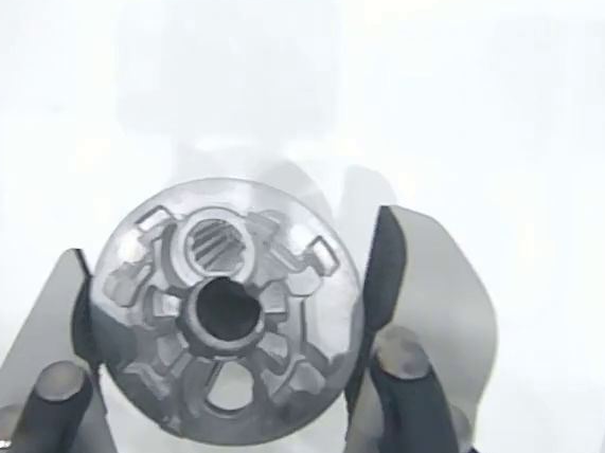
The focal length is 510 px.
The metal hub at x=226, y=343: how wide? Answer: around 5.3 centimetres
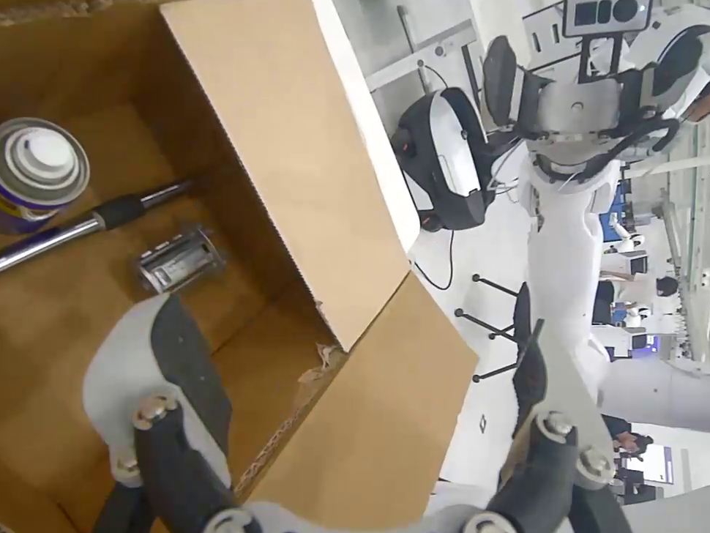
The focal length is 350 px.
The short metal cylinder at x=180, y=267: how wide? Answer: around 3.6 centimetres
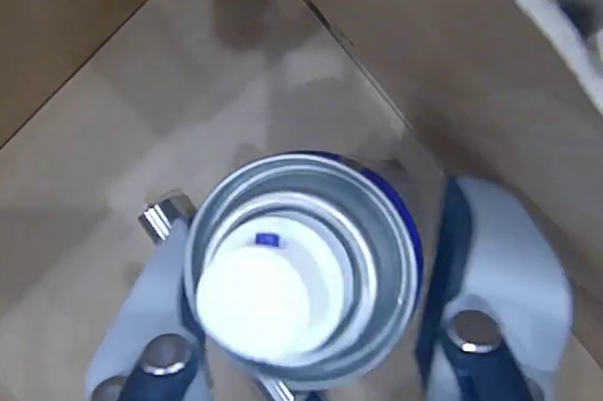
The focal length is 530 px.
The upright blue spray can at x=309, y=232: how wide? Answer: around 4.5 centimetres
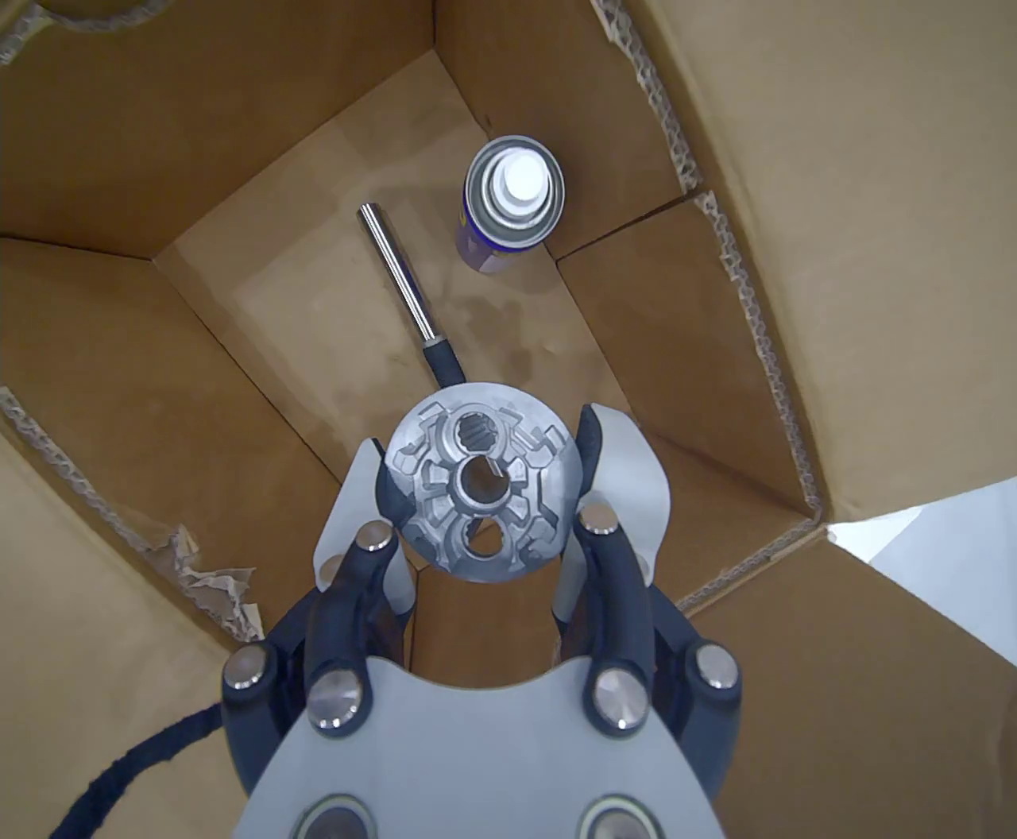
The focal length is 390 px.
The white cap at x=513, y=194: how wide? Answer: around 2.3 centimetres
